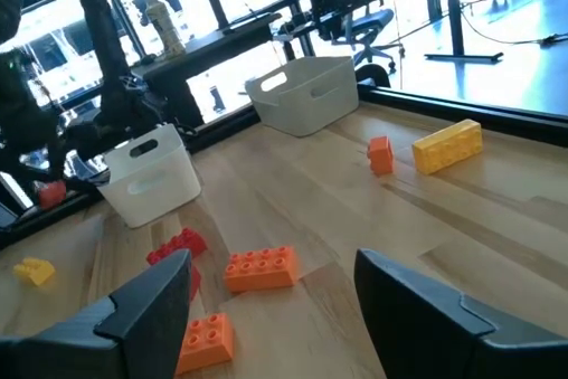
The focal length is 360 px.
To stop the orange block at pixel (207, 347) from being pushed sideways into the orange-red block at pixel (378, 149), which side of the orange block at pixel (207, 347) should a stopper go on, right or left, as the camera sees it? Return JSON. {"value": "right"}
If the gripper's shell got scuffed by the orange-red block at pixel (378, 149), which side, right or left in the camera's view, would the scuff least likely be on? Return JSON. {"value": "left"}
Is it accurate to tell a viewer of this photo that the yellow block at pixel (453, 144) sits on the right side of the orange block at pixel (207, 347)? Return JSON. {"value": "yes"}
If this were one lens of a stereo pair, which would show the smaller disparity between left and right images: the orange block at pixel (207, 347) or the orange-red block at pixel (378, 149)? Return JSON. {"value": "the orange-red block"}
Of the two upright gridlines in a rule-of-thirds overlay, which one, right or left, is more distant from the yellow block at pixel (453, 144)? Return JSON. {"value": "left"}
